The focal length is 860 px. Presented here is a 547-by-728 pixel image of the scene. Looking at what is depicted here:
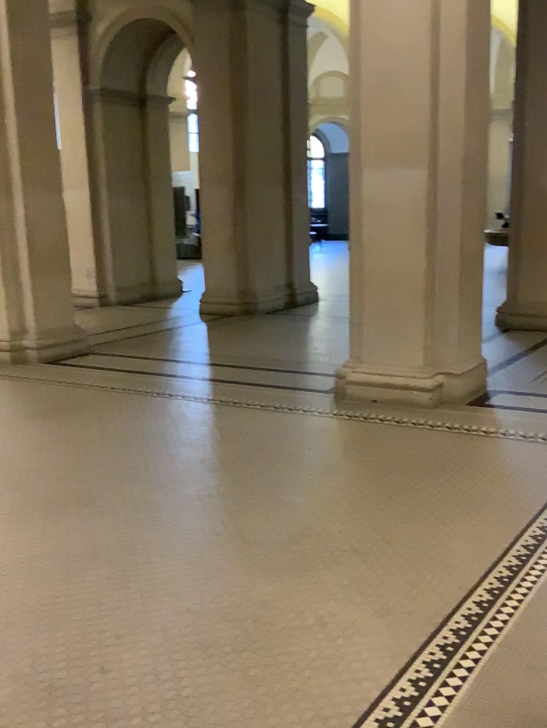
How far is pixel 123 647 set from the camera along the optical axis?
9.73 feet

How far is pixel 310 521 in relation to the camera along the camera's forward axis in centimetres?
411

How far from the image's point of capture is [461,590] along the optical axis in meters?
3.35

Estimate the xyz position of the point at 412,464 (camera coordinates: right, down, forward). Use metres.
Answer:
(0.79, 0.57, 4.89)

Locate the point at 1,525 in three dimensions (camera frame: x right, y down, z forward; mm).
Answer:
(-1309, 779, 4131)

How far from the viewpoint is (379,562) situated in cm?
363

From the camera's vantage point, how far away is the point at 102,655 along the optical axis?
2.91m

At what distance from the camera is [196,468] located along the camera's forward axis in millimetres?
4930

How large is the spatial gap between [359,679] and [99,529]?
173 centimetres

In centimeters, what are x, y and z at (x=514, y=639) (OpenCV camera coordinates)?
(83, 95, 297)

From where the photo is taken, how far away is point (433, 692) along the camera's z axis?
2658mm

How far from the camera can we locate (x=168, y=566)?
3.64 meters

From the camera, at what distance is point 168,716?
2.55 m
